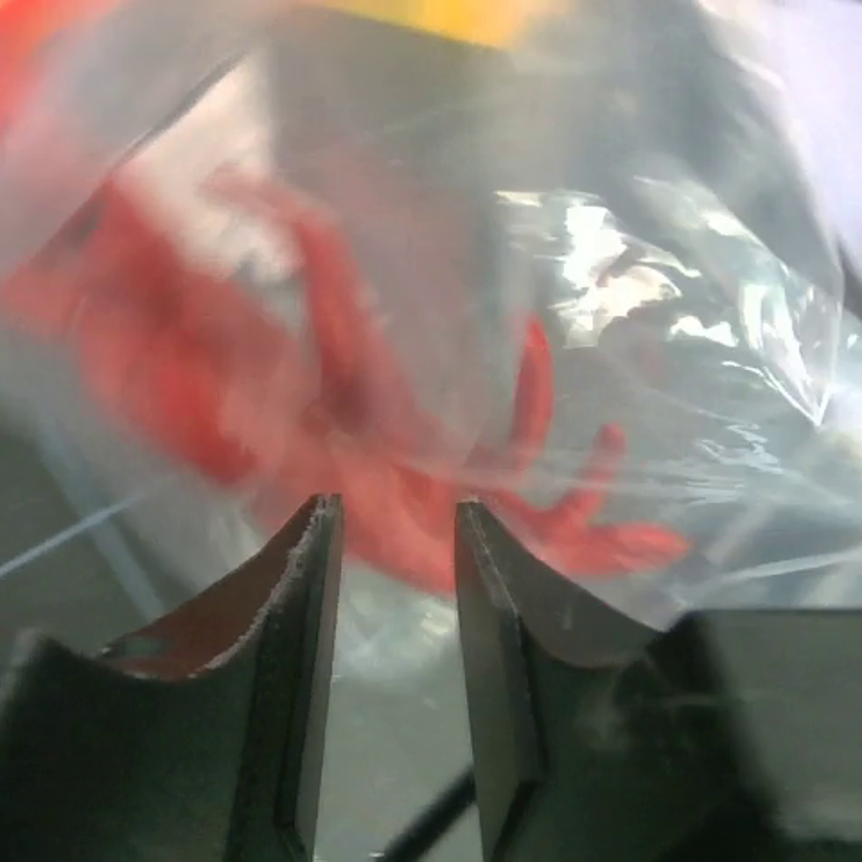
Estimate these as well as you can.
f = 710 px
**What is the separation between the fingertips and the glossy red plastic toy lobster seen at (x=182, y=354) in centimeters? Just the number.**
16.1

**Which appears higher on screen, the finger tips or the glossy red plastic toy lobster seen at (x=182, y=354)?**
the glossy red plastic toy lobster seen at (x=182, y=354)

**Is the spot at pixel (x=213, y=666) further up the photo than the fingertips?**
no

